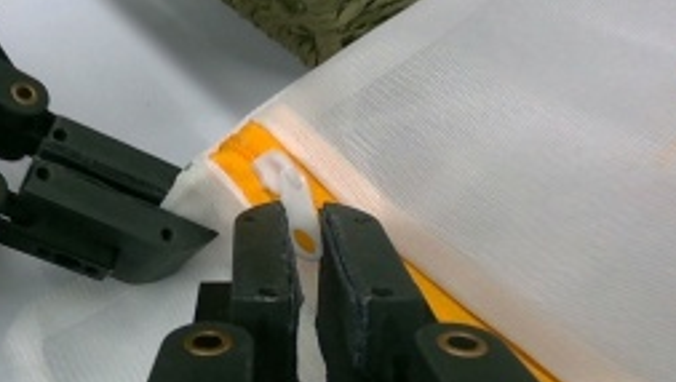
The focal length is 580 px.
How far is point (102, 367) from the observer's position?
122 millimetres

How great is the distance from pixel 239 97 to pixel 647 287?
0.108m

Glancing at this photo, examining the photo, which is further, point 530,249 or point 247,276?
point 530,249

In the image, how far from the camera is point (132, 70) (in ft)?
0.591

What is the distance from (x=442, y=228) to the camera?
116mm

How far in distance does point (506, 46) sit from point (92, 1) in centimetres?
14.5

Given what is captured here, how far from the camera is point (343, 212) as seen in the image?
90 millimetres

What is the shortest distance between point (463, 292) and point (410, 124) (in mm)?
41

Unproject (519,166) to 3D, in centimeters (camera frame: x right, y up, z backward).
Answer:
(3.9, 0.5, -13.6)

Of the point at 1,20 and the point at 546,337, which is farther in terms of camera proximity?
the point at 1,20

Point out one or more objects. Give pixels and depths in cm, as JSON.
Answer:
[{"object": "bag", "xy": [557, 185], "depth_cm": 13.2}]

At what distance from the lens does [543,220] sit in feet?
0.418

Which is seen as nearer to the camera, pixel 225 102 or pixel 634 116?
pixel 634 116

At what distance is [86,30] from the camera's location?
196mm

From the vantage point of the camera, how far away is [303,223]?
10.2 cm

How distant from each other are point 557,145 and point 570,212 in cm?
1.8

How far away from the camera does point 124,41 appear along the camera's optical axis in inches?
7.43

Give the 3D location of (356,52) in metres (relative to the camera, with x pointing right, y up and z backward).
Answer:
(0.004, 0.035, -0.150)
